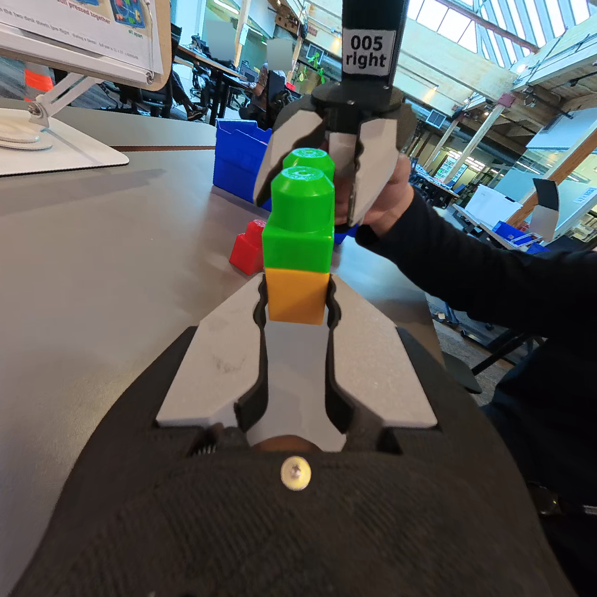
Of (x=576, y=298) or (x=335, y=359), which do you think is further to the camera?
(x=576, y=298)

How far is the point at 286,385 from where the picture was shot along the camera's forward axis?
0.681ft

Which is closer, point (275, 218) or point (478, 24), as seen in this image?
point (275, 218)

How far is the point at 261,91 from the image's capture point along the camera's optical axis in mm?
2872

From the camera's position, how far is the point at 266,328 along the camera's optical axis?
246 millimetres

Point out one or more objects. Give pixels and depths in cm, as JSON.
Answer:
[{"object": "green two-stud block", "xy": [298, 223], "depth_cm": 10.6}, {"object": "orange block", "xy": [295, 297], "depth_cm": 13.0}, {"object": "small red block", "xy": [247, 250], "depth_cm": 28.3}, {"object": "grey worktop", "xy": [97, 258], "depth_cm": 22.7}]

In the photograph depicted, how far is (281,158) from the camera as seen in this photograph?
158 millimetres

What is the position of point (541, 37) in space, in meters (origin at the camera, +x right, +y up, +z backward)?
(4.307, 4.638, -4.445)

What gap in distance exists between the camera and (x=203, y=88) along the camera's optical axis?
12.504 feet

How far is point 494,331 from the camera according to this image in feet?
8.324

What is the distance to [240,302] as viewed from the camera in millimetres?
106

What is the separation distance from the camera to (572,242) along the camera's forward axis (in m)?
2.652

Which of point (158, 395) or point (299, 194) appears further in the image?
point (299, 194)

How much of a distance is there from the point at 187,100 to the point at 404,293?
13.631 feet

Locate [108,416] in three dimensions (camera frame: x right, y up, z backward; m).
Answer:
(-0.048, -0.030, -0.064)

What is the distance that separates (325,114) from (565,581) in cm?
24.6

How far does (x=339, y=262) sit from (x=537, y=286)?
0.894 ft

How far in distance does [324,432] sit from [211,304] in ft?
0.490
